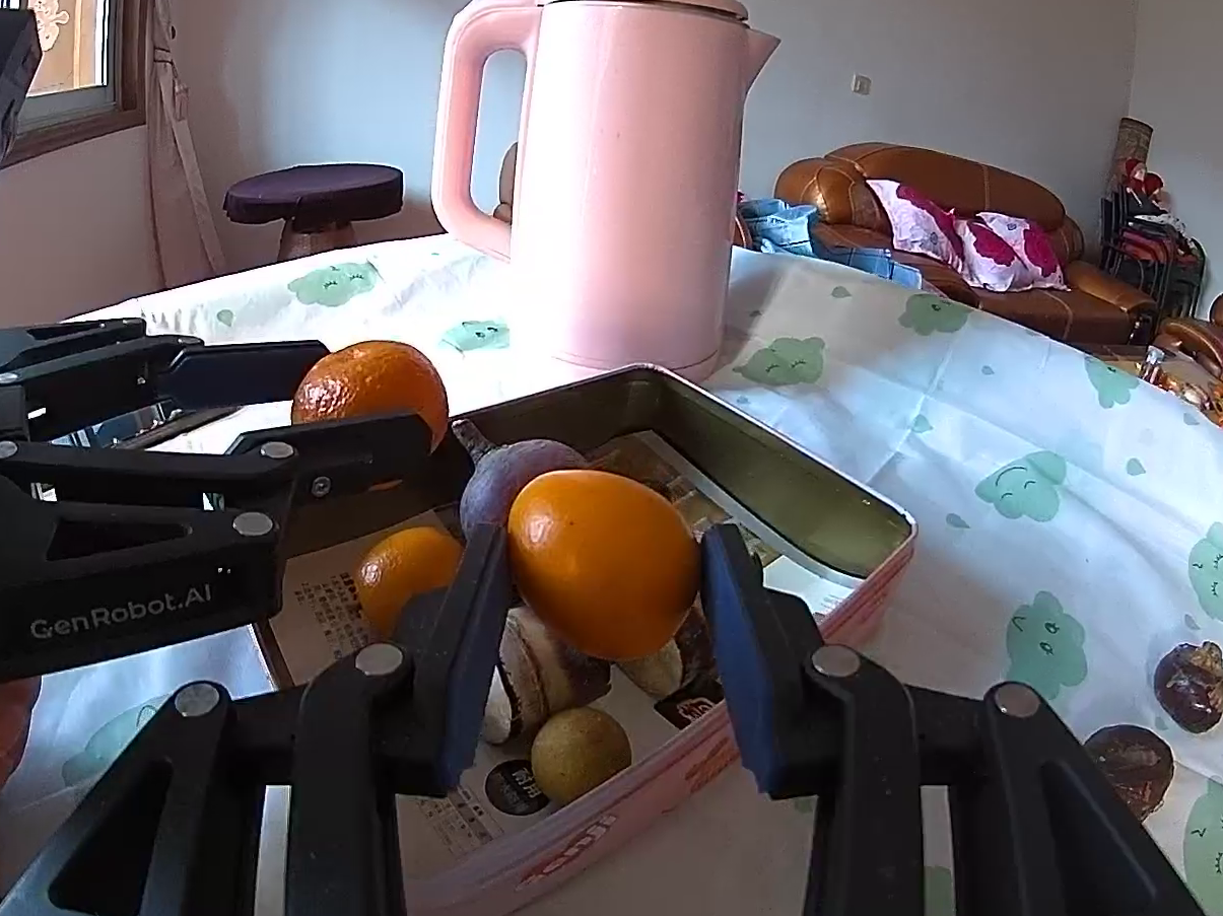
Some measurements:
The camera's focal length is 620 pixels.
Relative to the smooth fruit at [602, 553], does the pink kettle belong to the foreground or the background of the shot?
the background

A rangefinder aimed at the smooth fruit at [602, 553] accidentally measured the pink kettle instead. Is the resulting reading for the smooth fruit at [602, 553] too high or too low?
too high

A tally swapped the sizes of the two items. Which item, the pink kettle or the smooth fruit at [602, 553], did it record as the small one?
the pink kettle

